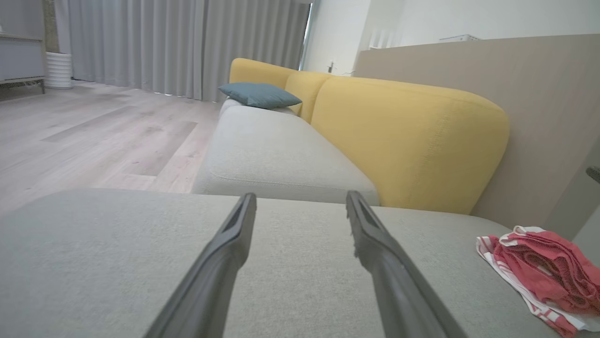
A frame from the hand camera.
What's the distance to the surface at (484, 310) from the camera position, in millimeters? about 290 millimeters
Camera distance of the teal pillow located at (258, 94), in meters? about 1.624 meters
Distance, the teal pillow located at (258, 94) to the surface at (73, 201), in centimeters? about 143.0 centimeters
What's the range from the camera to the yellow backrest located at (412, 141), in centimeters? about 68.1 centimeters
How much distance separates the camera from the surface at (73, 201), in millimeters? about 344 millimeters
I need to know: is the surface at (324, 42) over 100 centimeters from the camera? yes
